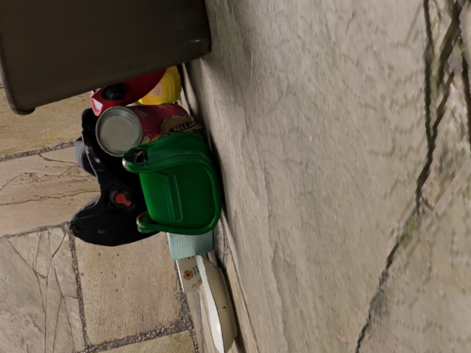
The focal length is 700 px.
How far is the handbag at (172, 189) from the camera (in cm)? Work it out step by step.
Edge pixels: (181, 131), (181, 235)
Real size parallel to the image plane ≈ 13.5 cm
Size in the image = 235 - 131 = 104 px
Distance = focal length * real size / size in the image = 700 * 13.5 / 104 = 90.9 cm
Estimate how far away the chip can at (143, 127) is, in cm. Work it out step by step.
Edge pixels: (97, 141), (179, 104)
Real size parallel to the image plane ≈ 13.3 cm
Size in the image = sqrt((179 - 97)^2 + (141 - 104)^2) = 90 px
Distance = focal length * real size / size in the image = 700 * 13.3 / 90 = 103.4 cm
